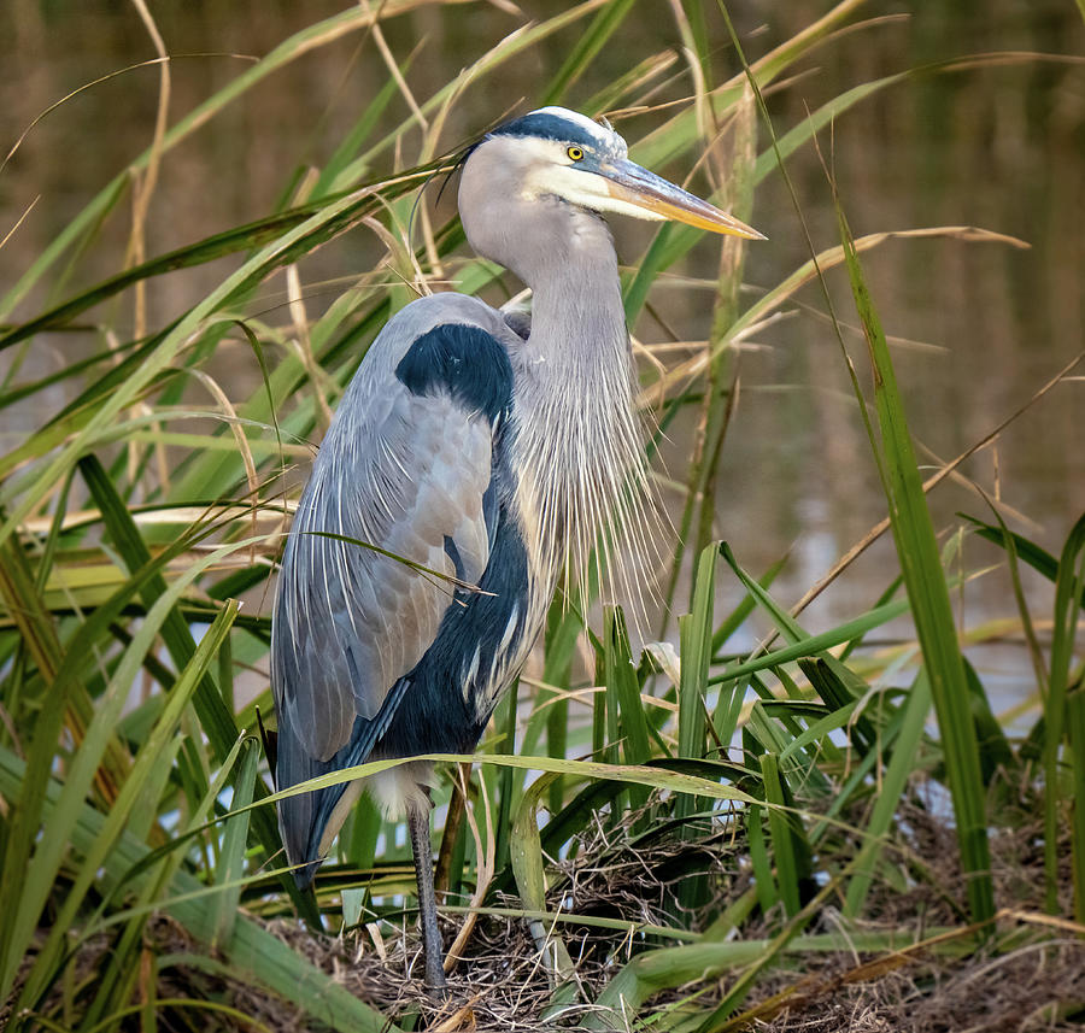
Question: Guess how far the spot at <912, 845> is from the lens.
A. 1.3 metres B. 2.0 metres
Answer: B

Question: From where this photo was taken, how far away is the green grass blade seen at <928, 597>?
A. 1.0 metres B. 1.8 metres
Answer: B

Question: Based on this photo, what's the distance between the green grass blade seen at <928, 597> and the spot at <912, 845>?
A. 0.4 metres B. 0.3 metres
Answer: B

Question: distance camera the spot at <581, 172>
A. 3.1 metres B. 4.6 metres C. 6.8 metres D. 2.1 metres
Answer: D

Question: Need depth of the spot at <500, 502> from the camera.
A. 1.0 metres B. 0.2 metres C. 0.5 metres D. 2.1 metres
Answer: D

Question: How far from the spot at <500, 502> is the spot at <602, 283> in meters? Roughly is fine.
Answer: 0.2 metres

